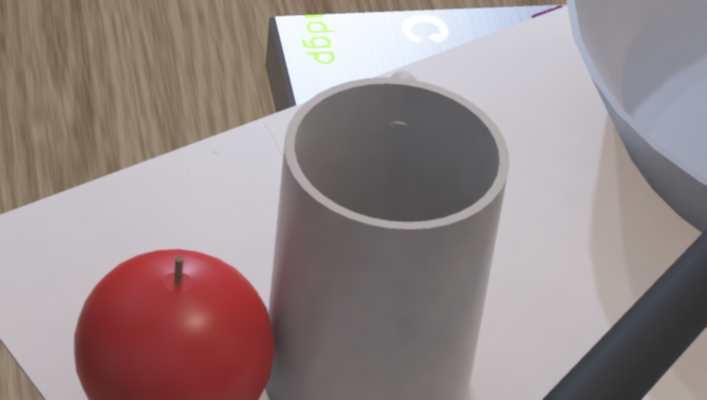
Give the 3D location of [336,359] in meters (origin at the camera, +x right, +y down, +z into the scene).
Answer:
(-0.005, 0.050, 0.762)

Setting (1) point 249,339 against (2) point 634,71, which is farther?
(2) point 634,71

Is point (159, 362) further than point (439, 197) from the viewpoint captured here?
No

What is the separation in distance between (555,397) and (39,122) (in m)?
1.349

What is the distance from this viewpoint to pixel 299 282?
753mm

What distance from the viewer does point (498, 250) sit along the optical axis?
86.4 cm

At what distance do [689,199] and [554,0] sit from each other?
136.1 centimetres

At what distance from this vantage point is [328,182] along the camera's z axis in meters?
0.789

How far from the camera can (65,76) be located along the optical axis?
207.2 centimetres

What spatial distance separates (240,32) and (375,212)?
4.402ft

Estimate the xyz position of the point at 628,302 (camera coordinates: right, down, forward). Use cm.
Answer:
(9.5, 3.6, 85.1)

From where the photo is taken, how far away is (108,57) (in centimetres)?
209.5

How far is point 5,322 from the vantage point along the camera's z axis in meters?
0.818

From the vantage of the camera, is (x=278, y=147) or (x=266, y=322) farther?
(x=278, y=147)

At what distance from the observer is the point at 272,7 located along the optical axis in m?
2.163

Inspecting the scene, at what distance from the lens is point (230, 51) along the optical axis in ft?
6.938

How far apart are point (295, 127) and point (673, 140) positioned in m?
0.210
